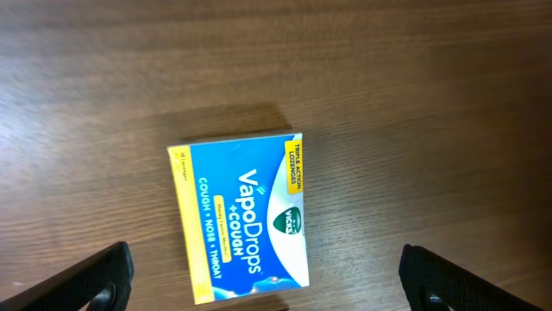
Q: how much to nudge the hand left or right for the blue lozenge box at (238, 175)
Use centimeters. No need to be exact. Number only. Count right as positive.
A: -2
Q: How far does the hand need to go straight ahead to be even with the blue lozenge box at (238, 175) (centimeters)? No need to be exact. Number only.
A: 8
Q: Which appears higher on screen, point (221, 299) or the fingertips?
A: the fingertips
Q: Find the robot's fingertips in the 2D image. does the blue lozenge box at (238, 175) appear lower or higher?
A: higher
